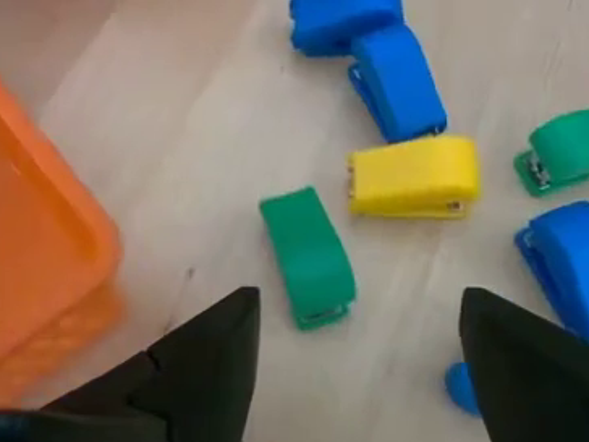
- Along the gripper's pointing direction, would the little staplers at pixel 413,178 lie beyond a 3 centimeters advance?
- yes
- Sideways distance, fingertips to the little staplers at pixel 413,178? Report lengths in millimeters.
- Around 20 millimeters right.
